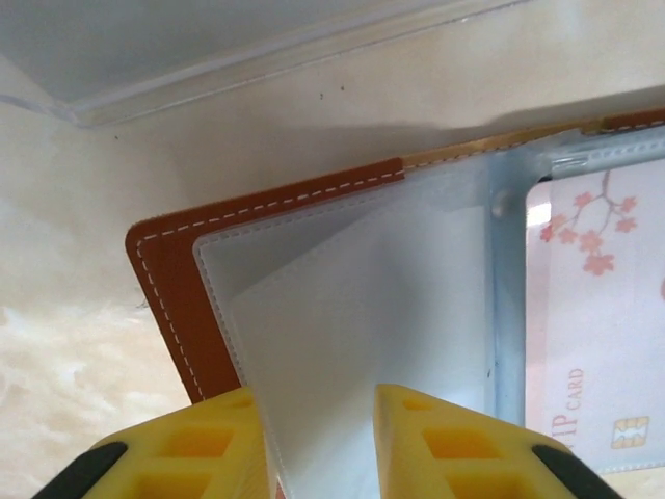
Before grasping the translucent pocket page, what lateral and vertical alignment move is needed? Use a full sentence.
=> The lateral and vertical move bringing the gripper in line with the translucent pocket page is 0.3 cm to the right and 2.6 cm up.
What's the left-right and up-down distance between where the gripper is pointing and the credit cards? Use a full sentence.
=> The gripper is lined up with the credit cards once it moves 6.1 cm to the right and 2.0 cm up.
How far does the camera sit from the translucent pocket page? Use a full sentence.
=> The range from the camera to the translucent pocket page is 8.5 cm.
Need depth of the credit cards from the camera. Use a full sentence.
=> From the lens, the credit cards is about 9.1 cm away.
